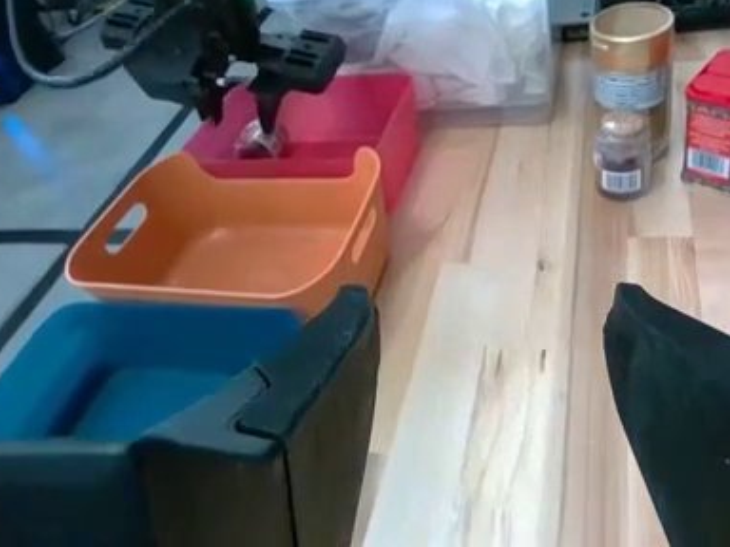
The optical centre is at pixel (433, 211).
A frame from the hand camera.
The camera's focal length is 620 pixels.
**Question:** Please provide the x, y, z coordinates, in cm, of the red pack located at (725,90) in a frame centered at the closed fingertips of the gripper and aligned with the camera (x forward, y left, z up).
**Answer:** [30.8, -18.9, 10.2]

